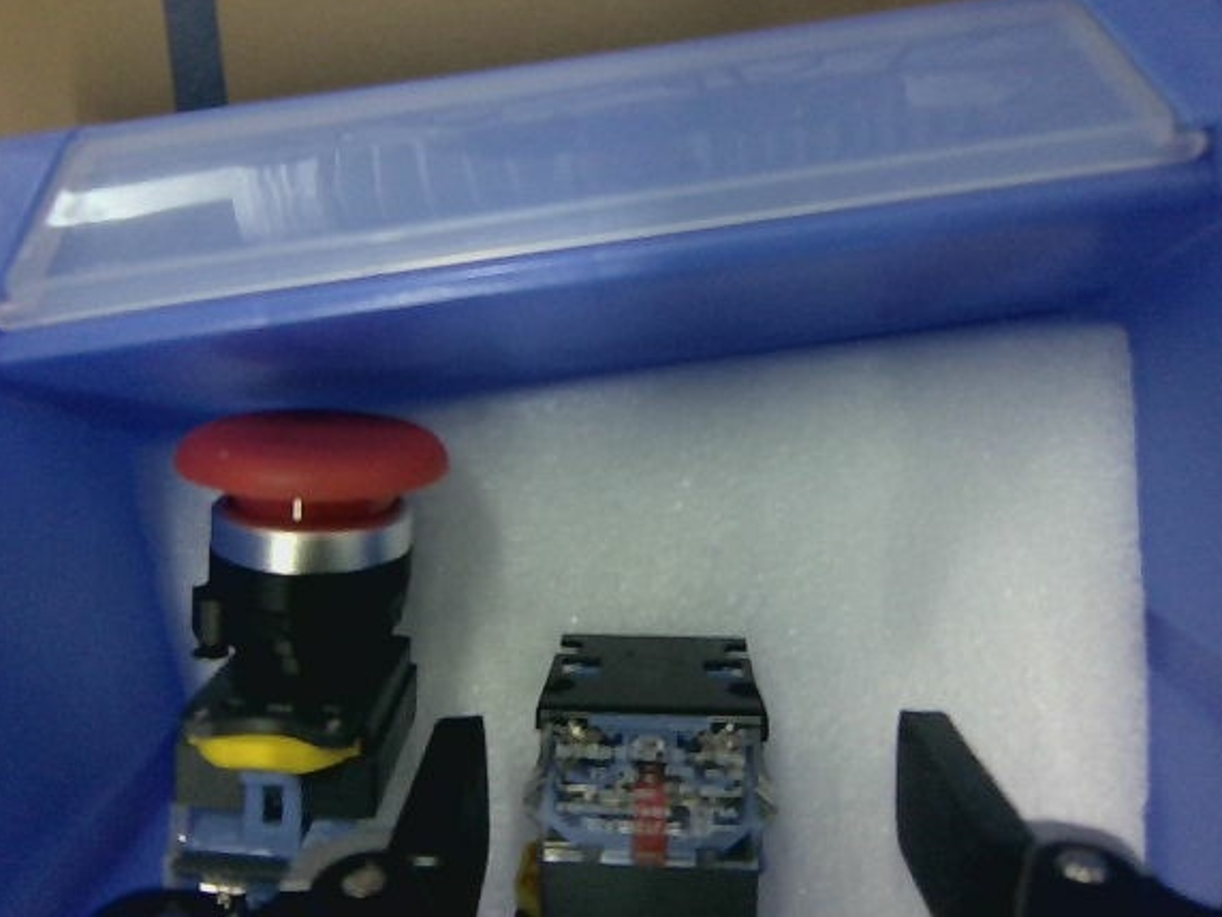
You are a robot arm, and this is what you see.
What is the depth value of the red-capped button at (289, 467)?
0.139 meters.
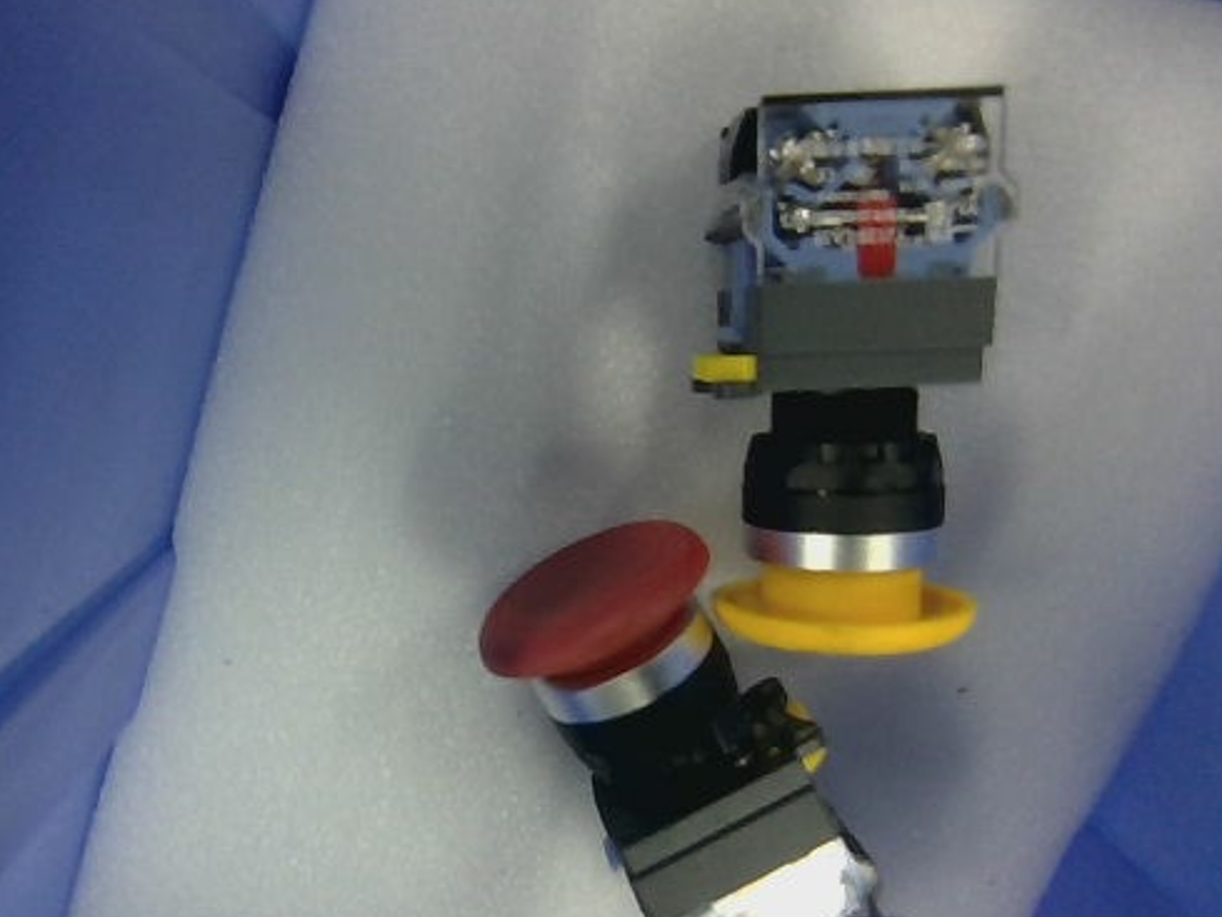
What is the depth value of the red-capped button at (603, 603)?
0.173 meters.
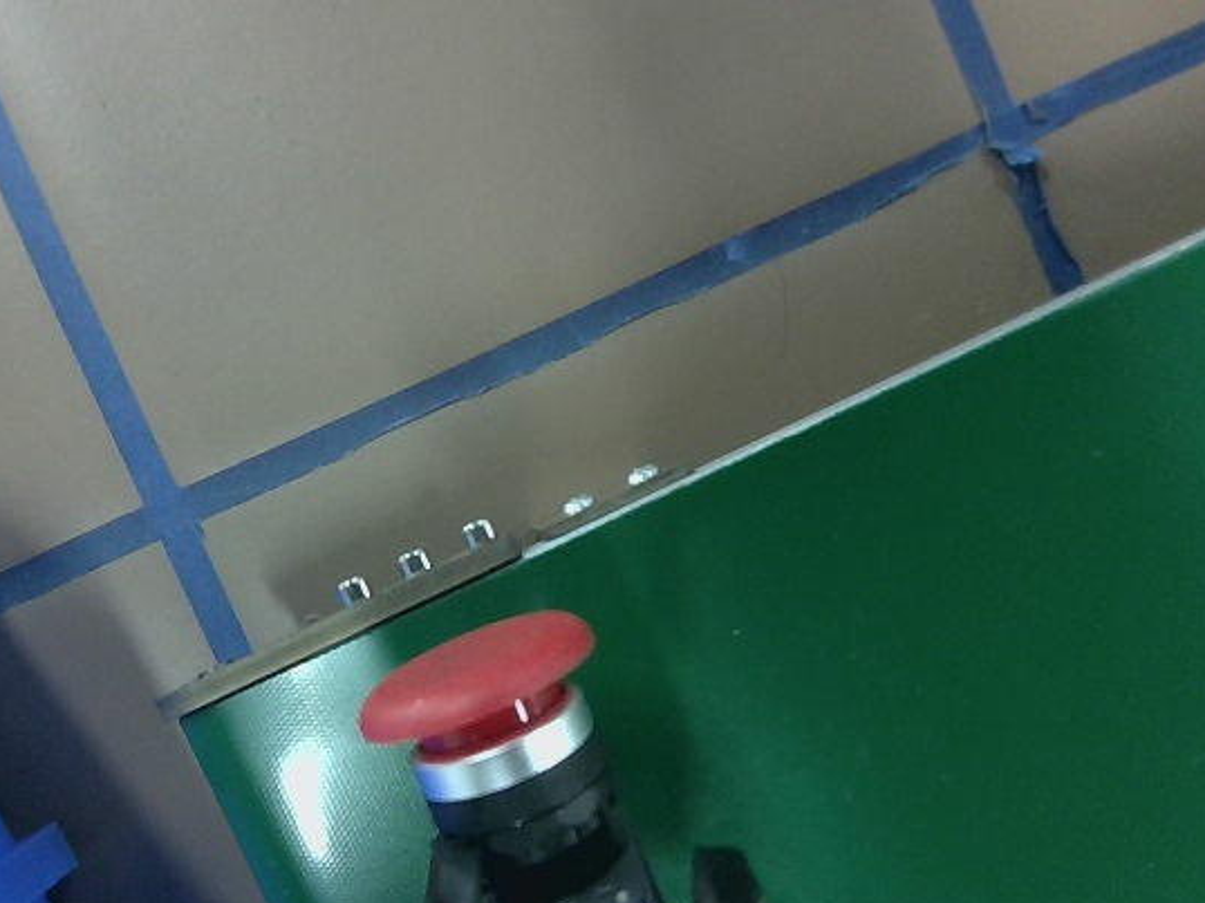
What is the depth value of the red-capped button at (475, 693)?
0.150 meters.
